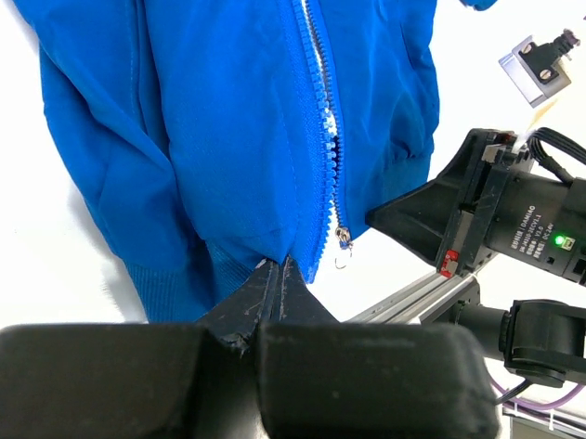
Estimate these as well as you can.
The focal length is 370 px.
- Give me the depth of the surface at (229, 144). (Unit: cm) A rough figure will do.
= 12
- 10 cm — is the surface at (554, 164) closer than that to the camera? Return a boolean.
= False
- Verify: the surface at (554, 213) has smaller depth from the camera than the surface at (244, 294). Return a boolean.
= False
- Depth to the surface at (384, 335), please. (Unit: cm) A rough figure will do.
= 3
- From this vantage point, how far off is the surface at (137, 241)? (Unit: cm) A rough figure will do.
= 14
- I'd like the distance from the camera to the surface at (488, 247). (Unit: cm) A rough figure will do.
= 24
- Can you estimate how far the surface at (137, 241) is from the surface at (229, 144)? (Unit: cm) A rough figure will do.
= 5
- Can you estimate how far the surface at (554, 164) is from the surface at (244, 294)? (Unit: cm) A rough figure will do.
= 22
